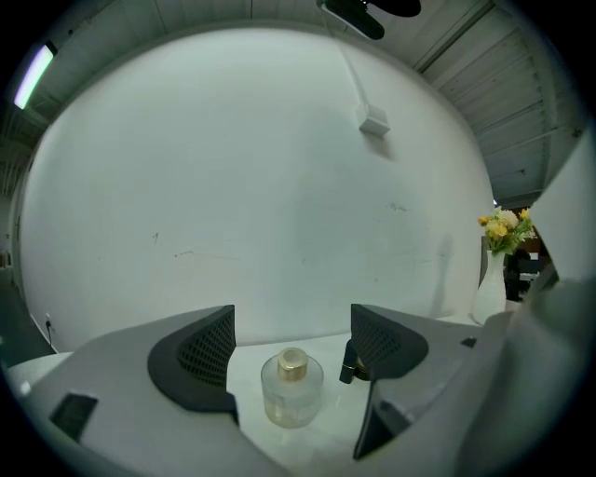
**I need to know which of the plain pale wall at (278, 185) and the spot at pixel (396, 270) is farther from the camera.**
spot at pixel (396, 270)

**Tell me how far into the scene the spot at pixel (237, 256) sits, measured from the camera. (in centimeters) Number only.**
25.4

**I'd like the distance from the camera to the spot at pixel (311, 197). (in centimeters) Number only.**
28.5

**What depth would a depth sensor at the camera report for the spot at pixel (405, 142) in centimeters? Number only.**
36.4

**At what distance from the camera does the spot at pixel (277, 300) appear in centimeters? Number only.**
26.4

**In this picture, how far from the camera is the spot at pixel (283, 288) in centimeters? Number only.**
26.7

